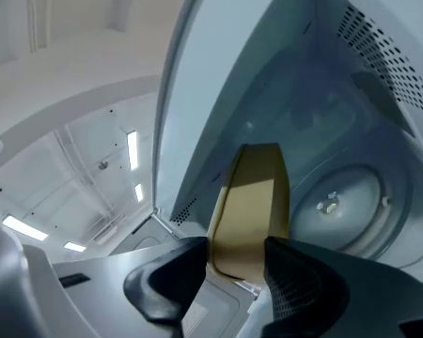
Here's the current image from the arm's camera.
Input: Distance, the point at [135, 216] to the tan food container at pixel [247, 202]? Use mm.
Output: roughly 6420 millimeters
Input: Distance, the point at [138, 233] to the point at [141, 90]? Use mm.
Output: roughly 1518 millimeters
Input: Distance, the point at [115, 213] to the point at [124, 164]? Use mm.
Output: roughly 2178 millimeters
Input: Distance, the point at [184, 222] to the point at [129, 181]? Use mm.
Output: roughly 5636 millimeters
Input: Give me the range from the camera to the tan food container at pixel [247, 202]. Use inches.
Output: roughly 4.2 inches
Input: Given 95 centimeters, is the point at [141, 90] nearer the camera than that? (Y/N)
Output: N
